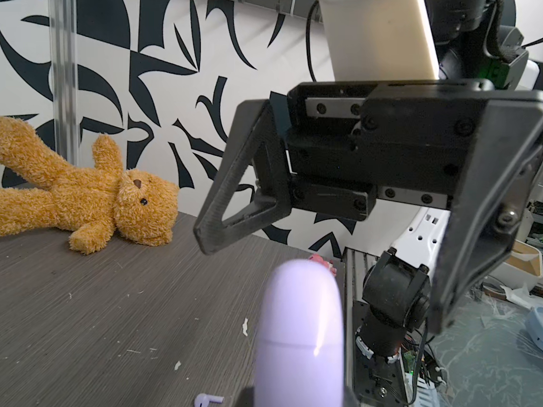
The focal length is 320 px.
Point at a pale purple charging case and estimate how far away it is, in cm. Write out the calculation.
Location: (298, 395)
Edges: (255, 364), (343, 368)
Size in the image = sqrt((343 - 255)**2 + (368 - 364)**2) = 88 px
Real size ~ 1.9 cm
Depth = focal length * real size / size in the image = 320 * 1.9 / 88 = 6.9 cm
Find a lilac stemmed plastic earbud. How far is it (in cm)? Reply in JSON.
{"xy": [202, 399], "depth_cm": 35.1}
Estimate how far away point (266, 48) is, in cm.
66.6
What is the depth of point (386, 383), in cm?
42.9
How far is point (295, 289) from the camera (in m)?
0.073
